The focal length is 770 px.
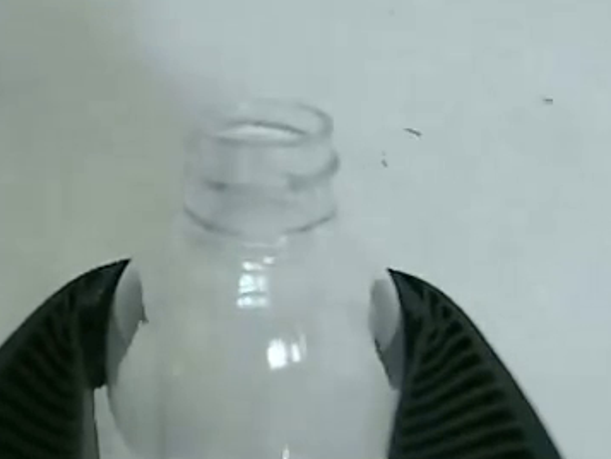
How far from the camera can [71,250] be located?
0.169m

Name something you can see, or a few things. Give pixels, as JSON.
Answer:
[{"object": "clear bottle", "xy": [255, 381]}]

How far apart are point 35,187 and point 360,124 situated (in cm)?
7.1

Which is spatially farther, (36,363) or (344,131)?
(344,131)

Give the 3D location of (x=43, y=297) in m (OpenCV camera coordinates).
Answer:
(-0.059, 0.015, 0.172)

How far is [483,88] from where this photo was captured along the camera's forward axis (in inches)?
6.34

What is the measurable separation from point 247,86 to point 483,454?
0.303 feet

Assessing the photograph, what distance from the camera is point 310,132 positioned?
0.531 ft

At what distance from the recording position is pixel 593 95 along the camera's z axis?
0.163 meters

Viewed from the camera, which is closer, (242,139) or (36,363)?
(36,363)

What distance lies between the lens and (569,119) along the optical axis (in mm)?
164

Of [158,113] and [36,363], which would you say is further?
[158,113]

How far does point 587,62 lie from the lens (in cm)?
16.0

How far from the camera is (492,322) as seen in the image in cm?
18.0

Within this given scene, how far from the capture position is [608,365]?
7.29 inches

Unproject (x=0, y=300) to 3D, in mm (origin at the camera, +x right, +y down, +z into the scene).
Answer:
(-69, 16, 173)

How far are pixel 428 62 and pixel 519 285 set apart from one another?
55 mm
